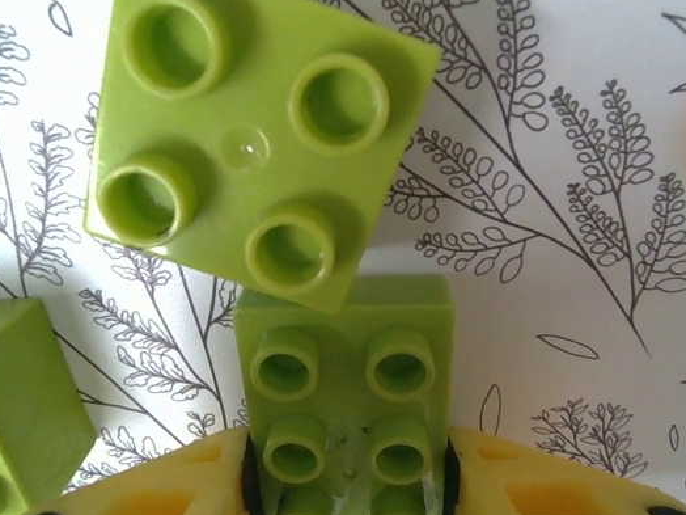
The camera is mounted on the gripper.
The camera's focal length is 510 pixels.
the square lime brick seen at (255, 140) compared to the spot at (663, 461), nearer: the square lime brick seen at (255, 140)
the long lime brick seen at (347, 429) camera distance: 3.2 in
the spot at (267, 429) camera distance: 3.2 in
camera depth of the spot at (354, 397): 3.1 in
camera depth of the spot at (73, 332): 3.4 in
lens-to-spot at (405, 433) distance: 3.0 in
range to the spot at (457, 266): 3.1 in
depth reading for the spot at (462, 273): 3.1 in
